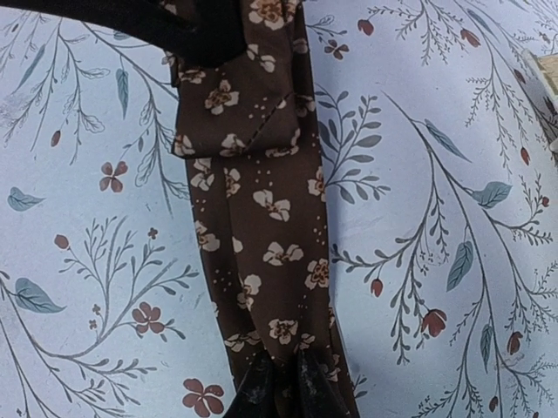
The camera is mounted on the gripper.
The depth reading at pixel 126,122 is 113 millimeters.
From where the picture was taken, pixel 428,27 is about 136 millimeters away.
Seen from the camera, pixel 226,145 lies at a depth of 78 millimeters.
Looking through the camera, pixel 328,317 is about 97 millimeters away.
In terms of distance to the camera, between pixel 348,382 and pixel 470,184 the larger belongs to pixel 470,184.
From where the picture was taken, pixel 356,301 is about 103 millimeters away.
